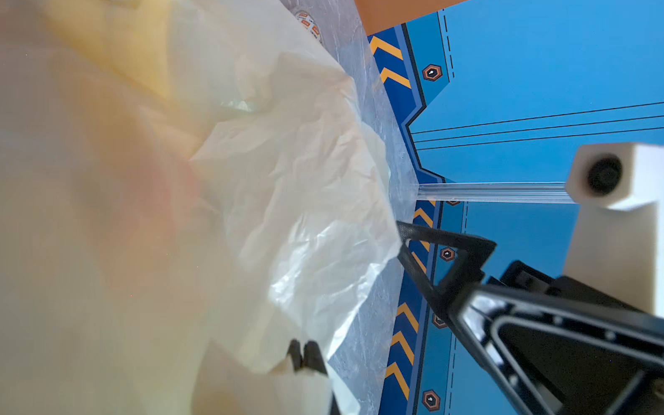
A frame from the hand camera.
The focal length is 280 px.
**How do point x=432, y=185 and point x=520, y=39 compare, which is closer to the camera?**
point x=520, y=39

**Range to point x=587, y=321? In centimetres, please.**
11.2 centimeters

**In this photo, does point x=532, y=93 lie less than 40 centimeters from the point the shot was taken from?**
nope

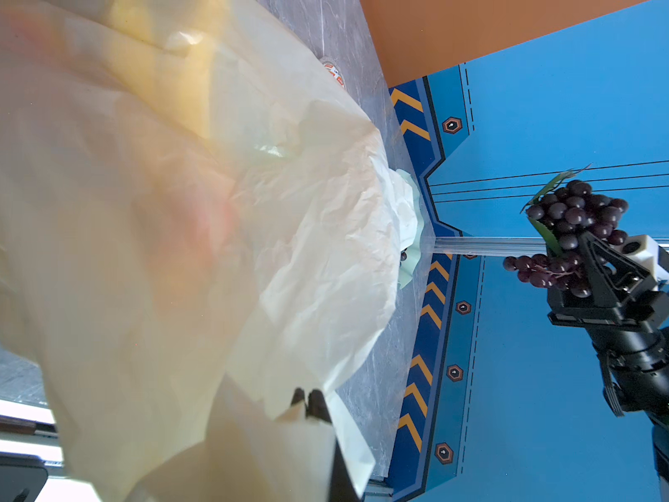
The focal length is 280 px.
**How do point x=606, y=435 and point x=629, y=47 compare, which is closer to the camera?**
point x=629, y=47

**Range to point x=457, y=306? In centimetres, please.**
96.6 centimeters

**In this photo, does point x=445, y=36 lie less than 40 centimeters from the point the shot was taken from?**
nope

